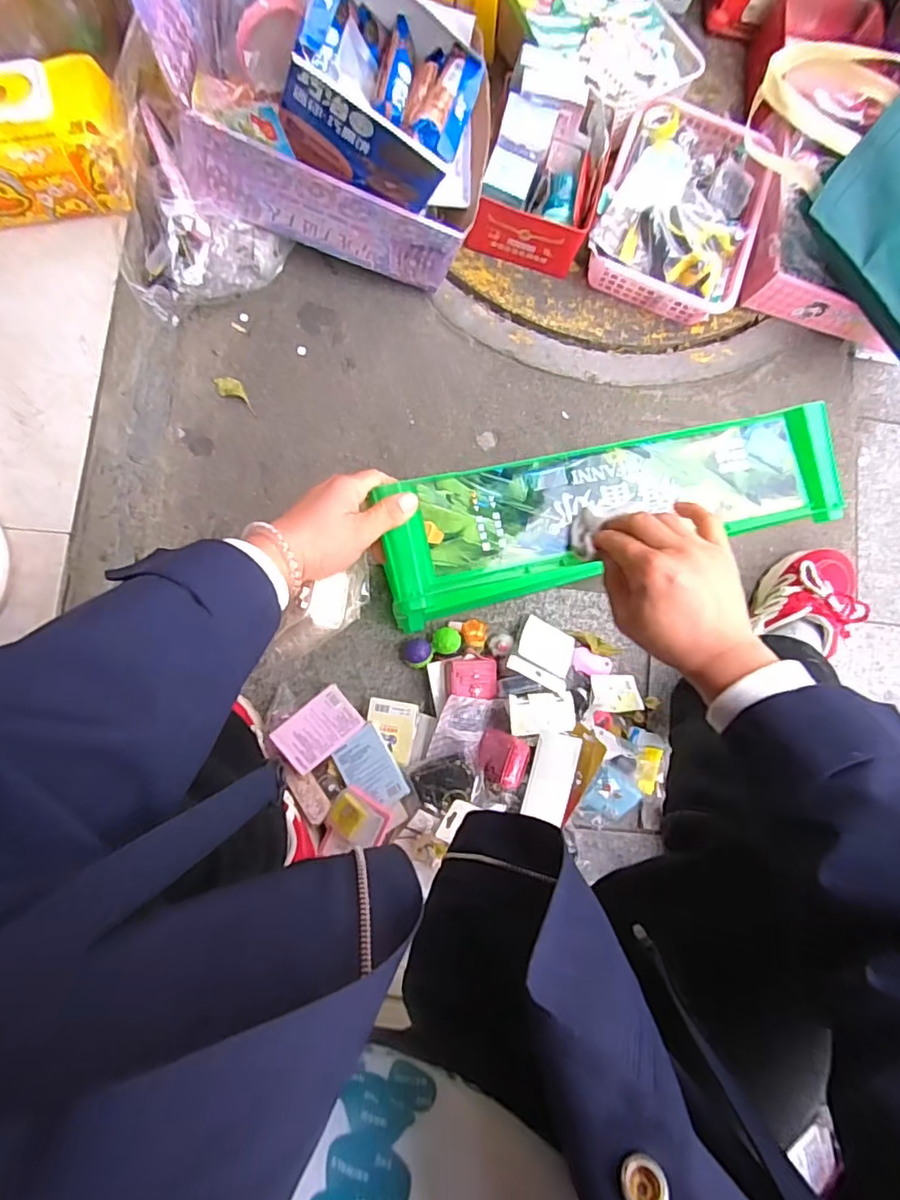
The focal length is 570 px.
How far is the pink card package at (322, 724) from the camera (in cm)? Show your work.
Edges: (282, 759), (350, 703)
Physical size: about 10.1 cm
Apparent size = sqrt((350 - 282)^2 + (759 - 703)^2) = 88 px
Distance from the camera = focal length * physical size / apparent size = 570 * 10.1 / 88 = 65.4 cm
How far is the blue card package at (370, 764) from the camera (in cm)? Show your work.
Edges: (351, 736), (392, 806)
Physical size: about 9.3 cm
Apparent size = sqrt((392 - 351)^2 + (806 - 736)^2) = 81 px
Distance from the camera = focal length * physical size / apparent size = 570 * 9.3 / 81 = 65.4 cm
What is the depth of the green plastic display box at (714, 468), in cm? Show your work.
Edges: (382, 562), (837, 470)
Physical size: about 37.8 cm
Apparent size = sqrt((837 - 382)^2 + (562 - 470)^2) = 464 px
Distance from the camera = focal length * physical size / apparent size = 570 * 37.8 / 464 = 46.4 cm
